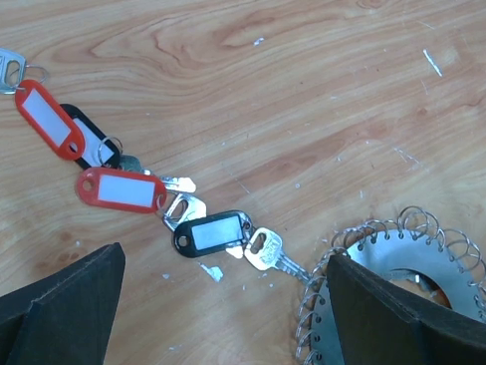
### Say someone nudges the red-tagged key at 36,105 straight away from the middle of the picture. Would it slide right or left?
left

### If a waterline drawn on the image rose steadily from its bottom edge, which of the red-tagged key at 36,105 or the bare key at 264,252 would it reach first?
the bare key

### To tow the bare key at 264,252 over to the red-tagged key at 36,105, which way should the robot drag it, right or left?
left

